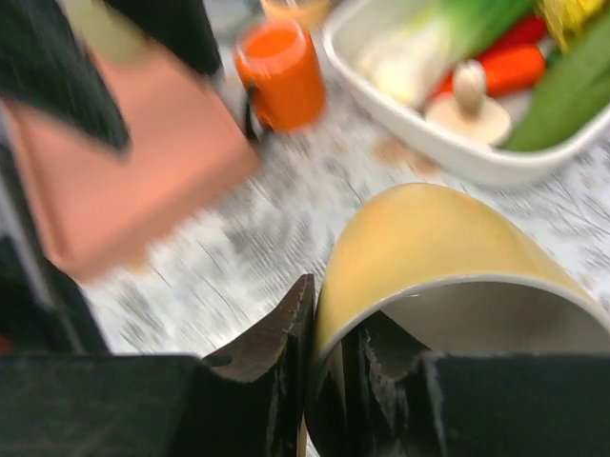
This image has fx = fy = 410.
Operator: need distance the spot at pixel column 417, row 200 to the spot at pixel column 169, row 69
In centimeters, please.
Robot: 51 centimetres
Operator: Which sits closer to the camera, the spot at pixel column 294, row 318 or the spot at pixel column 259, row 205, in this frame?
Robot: The spot at pixel column 294, row 318
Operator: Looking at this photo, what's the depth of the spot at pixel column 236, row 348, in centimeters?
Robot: 8 centimetres
